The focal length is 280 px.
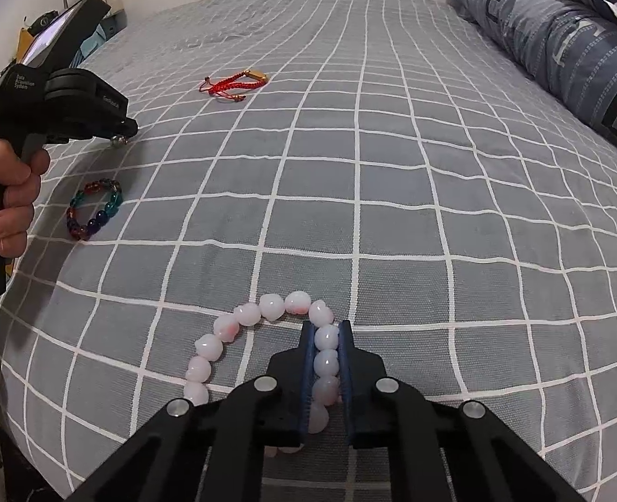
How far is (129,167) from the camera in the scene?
0.20m

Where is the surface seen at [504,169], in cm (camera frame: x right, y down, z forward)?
(15.5, -6.7, 17.8)

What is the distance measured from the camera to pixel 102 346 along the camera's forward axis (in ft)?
0.38

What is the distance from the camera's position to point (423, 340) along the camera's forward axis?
0.374 ft

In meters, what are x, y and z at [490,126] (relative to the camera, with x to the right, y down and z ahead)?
(0.174, -0.124, 0.212)

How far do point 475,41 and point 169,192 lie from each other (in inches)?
32.87

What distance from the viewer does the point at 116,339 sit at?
118 mm

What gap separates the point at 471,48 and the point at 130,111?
0.71 meters

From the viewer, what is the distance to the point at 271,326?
0.12m

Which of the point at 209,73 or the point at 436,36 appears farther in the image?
the point at 436,36

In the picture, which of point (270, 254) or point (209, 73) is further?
point (209, 73)

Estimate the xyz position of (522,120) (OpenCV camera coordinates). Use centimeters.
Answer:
(23.7, -15.2, 22.4)

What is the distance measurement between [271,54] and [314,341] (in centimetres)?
42.2

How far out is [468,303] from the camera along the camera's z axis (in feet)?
0.40

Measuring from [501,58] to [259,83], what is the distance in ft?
2.05

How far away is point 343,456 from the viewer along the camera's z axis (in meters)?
0.09

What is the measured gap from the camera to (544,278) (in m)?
0.13

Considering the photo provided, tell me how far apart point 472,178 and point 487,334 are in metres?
0.12

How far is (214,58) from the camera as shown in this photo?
373mm

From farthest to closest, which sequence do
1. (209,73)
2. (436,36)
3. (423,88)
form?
(436,36) > (209,73) > (423,88)

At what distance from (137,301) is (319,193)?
0.12 meters

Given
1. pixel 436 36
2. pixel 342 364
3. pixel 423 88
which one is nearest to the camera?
pixel 342 364
